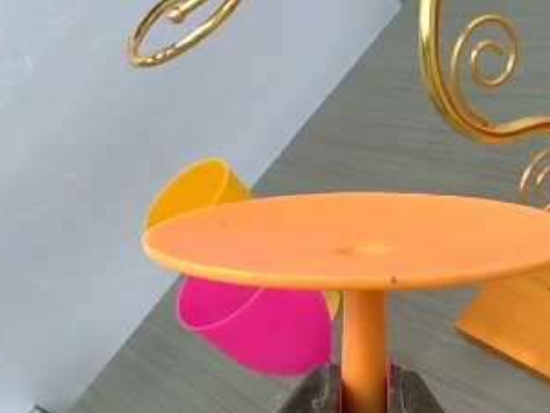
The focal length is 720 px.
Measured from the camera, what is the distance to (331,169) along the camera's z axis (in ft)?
2.629

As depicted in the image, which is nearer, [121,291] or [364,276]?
[364,276]

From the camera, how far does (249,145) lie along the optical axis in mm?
944

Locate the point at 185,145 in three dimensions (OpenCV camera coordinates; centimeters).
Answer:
(-10.5, -7.1, 89.9)

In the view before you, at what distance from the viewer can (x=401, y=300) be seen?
0.597 m

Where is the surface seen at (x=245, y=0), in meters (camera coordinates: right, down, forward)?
(-0.032, -0.244, 0.909)

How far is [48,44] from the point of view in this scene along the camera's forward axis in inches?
31.65

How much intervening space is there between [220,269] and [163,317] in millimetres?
721

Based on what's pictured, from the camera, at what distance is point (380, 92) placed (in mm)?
846

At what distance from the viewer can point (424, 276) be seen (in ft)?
0.348

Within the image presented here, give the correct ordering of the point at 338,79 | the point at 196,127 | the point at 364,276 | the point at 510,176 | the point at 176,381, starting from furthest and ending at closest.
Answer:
1. the point at 338,79
2. the point at 196,127
3. the point at 176,381
4. the point at 510,176
5. the point at 364,276

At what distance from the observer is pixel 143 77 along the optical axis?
861 millimetres

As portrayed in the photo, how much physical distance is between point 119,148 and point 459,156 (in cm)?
39.3

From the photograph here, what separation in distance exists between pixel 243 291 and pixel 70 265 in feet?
1.299

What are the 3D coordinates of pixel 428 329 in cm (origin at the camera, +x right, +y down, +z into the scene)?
(12.1, 9.7, 55.4)

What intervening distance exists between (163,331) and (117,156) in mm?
210

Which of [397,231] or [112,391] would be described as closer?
[397,231]

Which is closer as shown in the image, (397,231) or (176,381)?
(397,231)

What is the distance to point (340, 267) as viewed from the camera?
112 millimetres

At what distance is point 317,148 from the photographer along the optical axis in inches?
33.43

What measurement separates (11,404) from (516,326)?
23.96 inches

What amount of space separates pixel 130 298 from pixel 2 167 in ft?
0.684

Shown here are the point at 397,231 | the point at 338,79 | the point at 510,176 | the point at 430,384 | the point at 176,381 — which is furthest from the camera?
the point at 338,79
